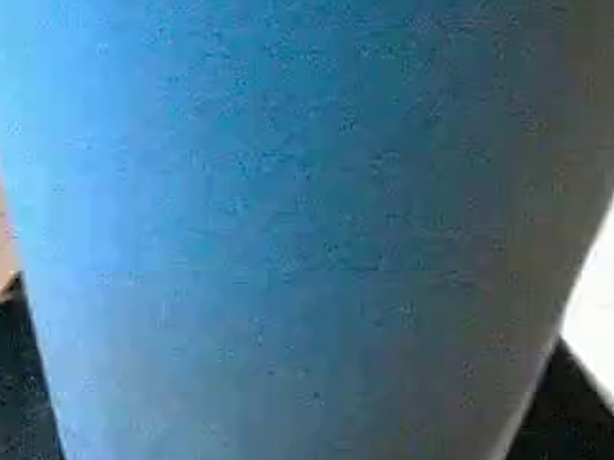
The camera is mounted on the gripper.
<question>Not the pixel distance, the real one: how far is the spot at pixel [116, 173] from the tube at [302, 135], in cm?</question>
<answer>1.2 centimetres.</answer>
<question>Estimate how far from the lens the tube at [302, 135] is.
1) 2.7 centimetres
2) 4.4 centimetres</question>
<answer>2</answer>
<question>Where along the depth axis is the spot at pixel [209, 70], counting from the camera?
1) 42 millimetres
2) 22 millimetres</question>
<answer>1</answer>
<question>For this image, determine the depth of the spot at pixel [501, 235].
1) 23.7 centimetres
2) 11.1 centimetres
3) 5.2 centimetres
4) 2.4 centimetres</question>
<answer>3</answer>
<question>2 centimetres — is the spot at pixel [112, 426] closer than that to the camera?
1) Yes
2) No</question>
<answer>2</answer>
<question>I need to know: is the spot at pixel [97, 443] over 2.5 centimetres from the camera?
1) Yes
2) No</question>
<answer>1</answer>
